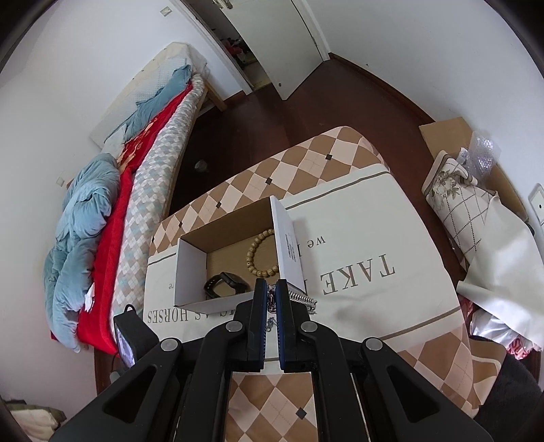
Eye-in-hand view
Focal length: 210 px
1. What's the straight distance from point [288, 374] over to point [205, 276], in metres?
It's about 0.219 metres.
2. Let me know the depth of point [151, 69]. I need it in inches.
The camera is 50.1 inches from point [151, 69].
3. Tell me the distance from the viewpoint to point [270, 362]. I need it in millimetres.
It's about 243 millimetres away.
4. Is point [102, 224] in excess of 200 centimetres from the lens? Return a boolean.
False
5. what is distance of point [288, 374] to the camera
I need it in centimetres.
I'd say 22.5 centimetres.
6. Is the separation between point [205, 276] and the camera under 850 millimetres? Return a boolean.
True
